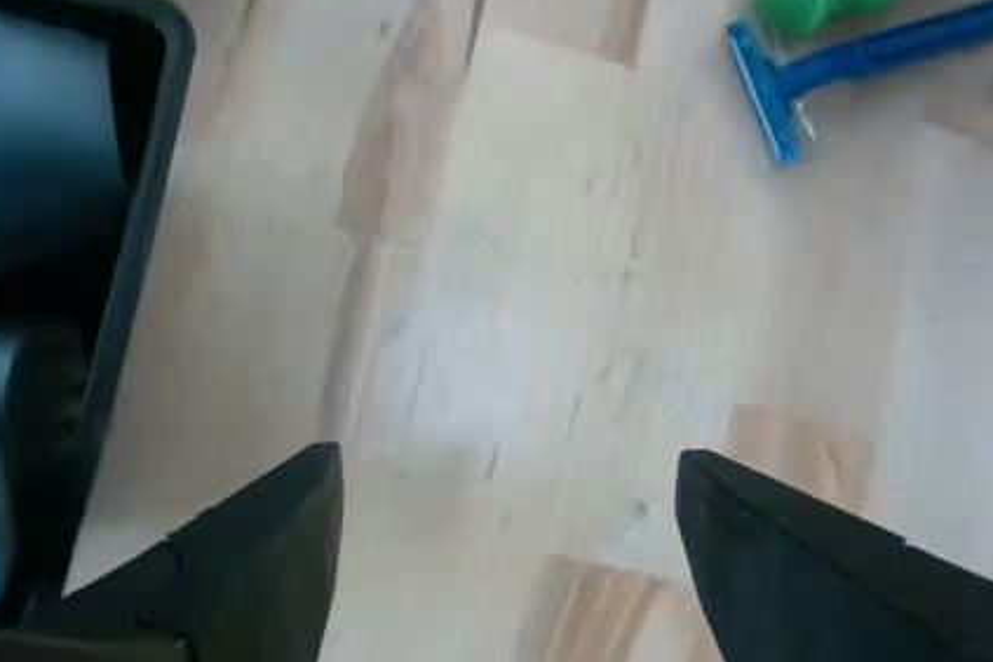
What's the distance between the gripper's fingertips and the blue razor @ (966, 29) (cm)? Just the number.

22.8

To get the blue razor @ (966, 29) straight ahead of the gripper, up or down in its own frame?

up

